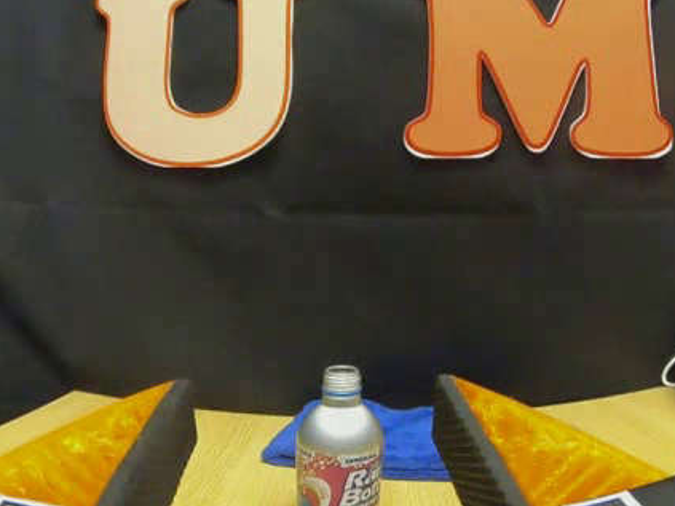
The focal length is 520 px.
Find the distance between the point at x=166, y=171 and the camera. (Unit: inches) Approximately 25.2 in.
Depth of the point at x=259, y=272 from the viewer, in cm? The point at x=259, y=272 sits about 65.6 cm away.
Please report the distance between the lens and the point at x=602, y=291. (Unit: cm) I'd say 65.7 cm.
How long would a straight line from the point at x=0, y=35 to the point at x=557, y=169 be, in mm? About 886 mm apart.
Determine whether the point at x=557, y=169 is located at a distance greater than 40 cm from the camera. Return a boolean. True
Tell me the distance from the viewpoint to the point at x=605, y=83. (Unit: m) 0.590 m or so.
